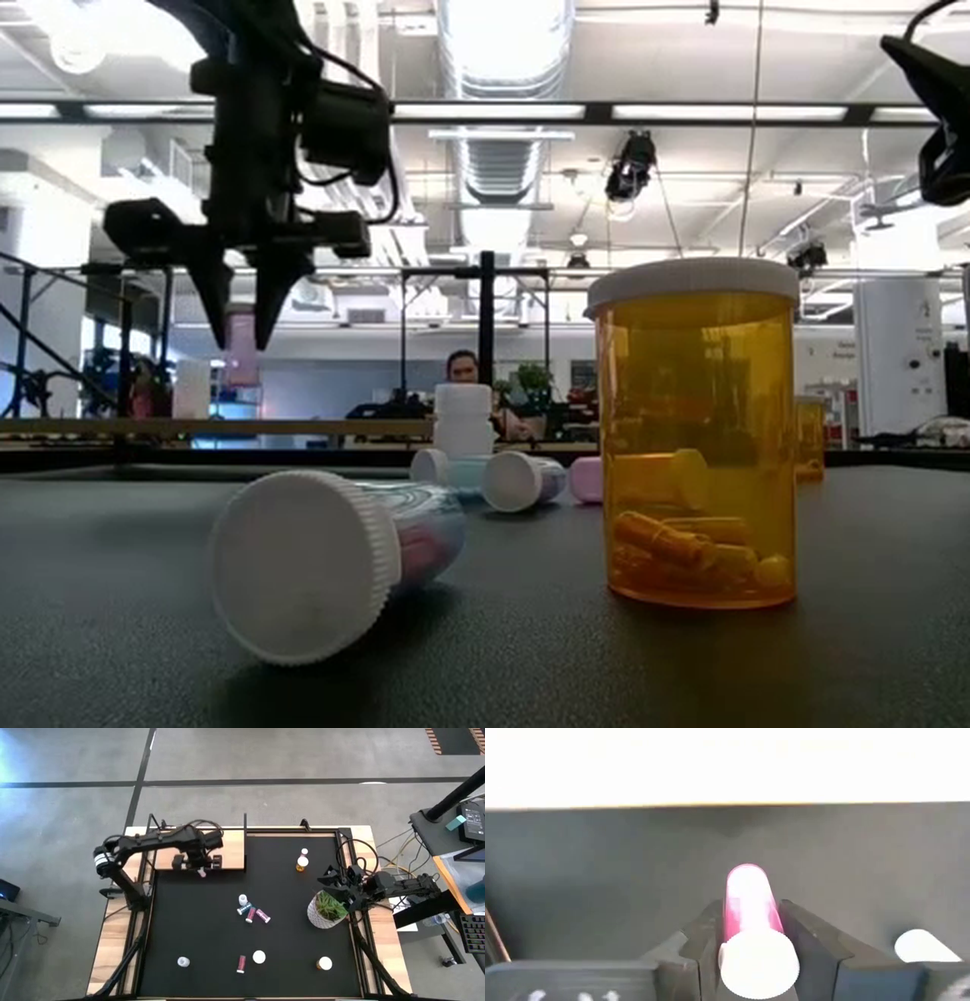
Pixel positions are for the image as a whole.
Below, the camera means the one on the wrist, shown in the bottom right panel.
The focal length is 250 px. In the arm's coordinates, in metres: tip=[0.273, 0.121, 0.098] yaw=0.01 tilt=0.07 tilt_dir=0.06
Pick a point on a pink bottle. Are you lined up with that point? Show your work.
Pink bottle: pixel (749, 906)
Spot straight below the gripper: (752, 909)
Gap right in the picture ≈ -0.003 m
Gap up in the picture ≈ 0.007 m
Picture right, in the arm's axes = (cos(yaw), sin(yaw)) = (cos(0.01), sin(0.01)) = (1.000, 0.010)
Picture up, in the arm's axes = (-sin(yaw), cos(yaw)) = (-0.010, 1.000)
Move = gap right * picture right + gap up * picture up = -0.003 * (1.000, 0.010) + 0.007 * (-0.010, 1.000) = (-0.003, 0.007) m
Target = tip + move = (0.273, 0.121) + (-0.003, 0.007) = (0.270, 0.128) m
Length of the move = sqrt((-0.003)^2 + 0.007^2) = 0.008 m
Lined up (within 0.02 m)? 0.008 < 0.02, so yes
